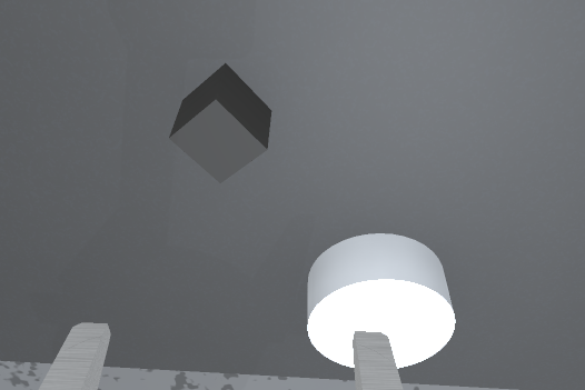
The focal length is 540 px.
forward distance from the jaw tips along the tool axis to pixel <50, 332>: 0.082m
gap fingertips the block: 0.061m
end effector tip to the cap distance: 0.088m
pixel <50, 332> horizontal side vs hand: Left
